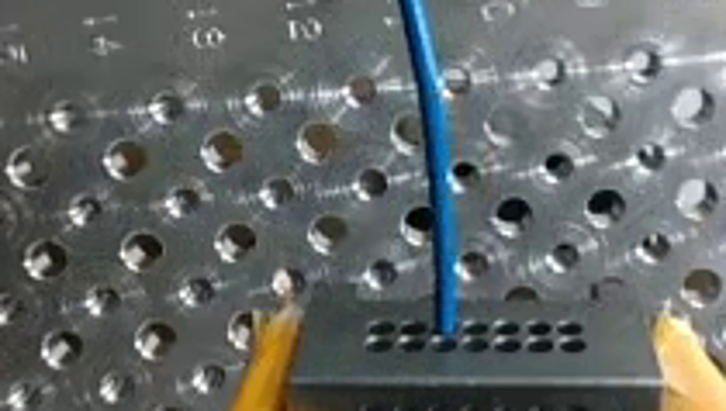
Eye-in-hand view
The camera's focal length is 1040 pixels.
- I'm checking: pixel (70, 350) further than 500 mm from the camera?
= No.
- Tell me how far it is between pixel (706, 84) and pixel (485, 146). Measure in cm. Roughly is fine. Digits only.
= 5
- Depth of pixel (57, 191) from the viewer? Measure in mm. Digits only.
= 227
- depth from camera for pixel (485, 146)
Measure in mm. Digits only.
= 219
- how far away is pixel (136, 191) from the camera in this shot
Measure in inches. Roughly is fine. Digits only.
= 9
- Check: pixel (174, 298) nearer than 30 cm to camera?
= Yes.
